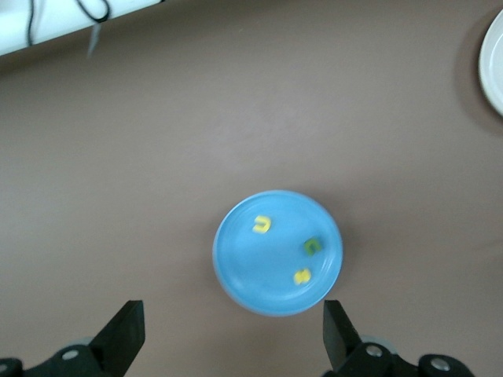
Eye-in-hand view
[request] Can you estimate how wide the blue plate actually is in mm? No need to be exact.
[reply] 200
[request] What's the z-distance of the blue plate from the camera in mm? No need to be exact.
[reply] 488
